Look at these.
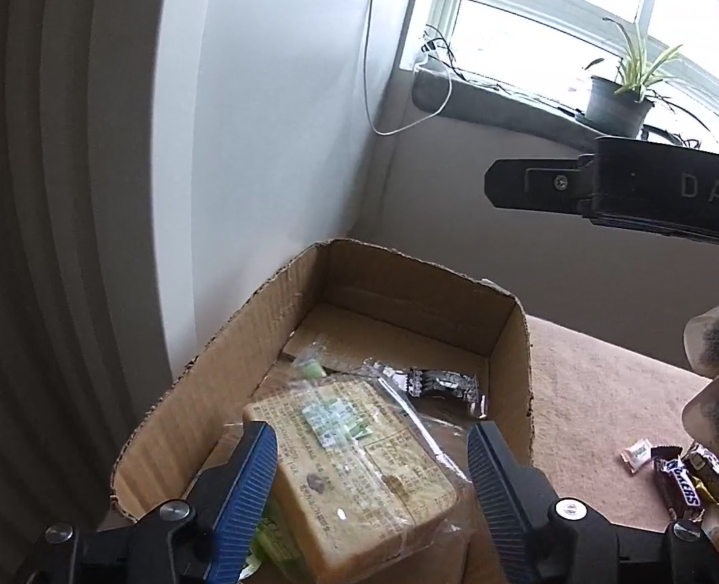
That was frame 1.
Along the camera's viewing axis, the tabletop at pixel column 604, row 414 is 0.305 m out.
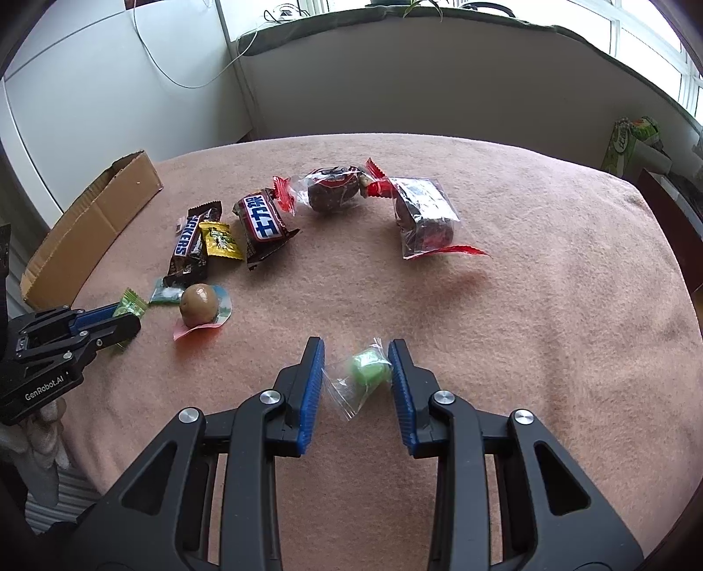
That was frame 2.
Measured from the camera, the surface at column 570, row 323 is 0.117 m away.
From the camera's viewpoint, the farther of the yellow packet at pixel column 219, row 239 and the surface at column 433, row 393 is the yellow packet at pixel column 219, row 239.
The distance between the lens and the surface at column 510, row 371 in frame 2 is 0.110 m.
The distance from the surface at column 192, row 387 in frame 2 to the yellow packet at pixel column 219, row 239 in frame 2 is 0.107 m.
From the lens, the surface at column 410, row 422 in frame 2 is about 0.070 m away.
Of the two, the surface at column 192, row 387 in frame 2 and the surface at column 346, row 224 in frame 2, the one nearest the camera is the surface at column 192, row 387 in frame 2.
